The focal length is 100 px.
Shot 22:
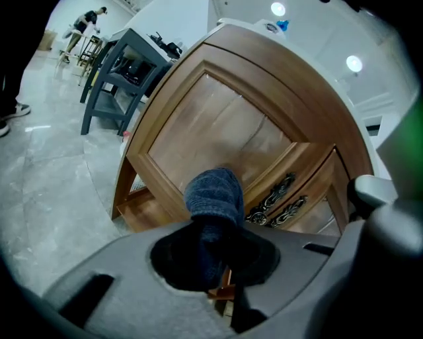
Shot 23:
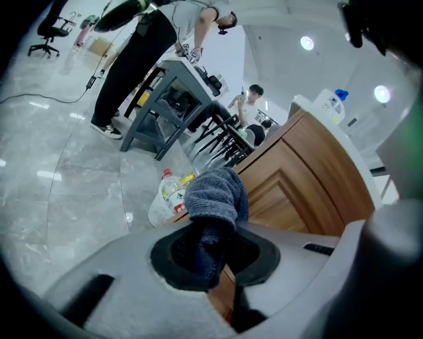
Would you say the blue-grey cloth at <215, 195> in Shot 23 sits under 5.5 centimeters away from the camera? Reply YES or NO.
NO.
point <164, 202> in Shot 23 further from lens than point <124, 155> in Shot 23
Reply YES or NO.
NO.
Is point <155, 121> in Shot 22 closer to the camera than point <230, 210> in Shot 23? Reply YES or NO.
NO.
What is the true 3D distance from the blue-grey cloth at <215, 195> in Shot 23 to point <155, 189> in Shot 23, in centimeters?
74.2 centimeters.
